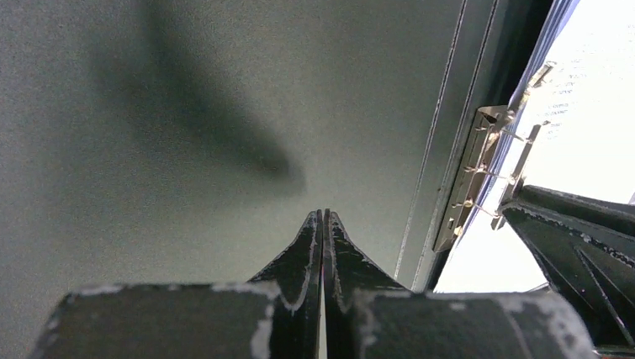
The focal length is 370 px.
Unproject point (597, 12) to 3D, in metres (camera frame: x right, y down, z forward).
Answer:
(0.142, -0.085, 0.177)

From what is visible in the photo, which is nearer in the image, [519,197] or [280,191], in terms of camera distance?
[280,191]

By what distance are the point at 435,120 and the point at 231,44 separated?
103 millimetres

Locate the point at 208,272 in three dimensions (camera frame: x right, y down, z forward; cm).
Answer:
(-4.9, 4.2, 16.5)

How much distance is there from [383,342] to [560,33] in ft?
0.634

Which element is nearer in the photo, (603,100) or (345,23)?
(345,23)

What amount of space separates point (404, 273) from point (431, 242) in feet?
0.088

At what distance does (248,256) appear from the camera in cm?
17.1

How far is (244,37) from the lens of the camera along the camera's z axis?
0.120 m

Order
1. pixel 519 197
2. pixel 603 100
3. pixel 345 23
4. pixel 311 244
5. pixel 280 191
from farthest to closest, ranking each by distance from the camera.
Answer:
pixel 603 100
pixel 519 197
pixel 280 191
pixel 345 23
pixel 311 244

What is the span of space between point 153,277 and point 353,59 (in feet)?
0.397

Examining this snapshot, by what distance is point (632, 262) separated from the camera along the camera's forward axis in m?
0.152

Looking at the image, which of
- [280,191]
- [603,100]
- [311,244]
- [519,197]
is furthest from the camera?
[603,100]

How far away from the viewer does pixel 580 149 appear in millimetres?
244

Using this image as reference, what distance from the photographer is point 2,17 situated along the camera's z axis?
0.306 feet

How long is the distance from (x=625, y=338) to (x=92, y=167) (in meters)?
0.235

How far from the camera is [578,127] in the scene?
0.746ft

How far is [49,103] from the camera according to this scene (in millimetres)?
107

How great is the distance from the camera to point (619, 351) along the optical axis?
16.4cm

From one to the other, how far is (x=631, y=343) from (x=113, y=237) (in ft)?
0.745

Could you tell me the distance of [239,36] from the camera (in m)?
0.119

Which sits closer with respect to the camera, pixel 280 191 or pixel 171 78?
pixel 171 78

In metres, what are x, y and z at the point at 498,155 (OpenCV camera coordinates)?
(0.100, -0.013, 0.197)
